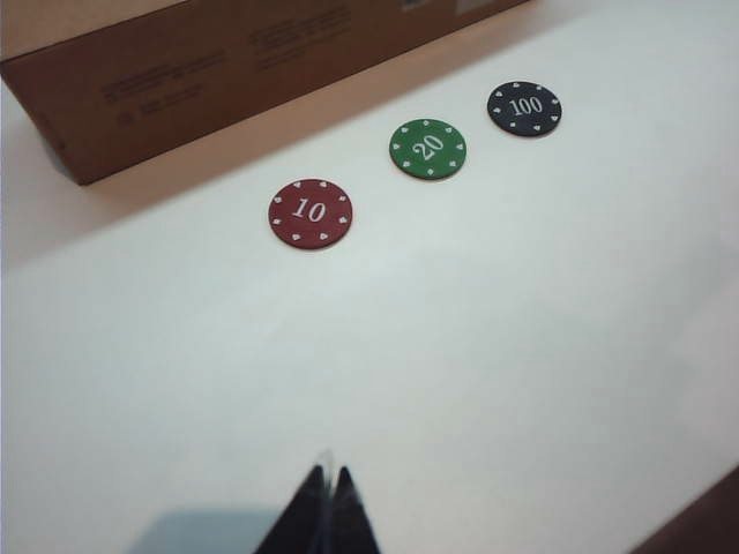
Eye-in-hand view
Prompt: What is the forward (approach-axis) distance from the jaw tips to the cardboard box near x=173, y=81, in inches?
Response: 7.0 inches.

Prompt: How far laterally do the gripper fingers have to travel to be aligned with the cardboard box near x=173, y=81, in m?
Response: Left by 0.083 metres.

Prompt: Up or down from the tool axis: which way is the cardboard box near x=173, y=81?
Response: Up.

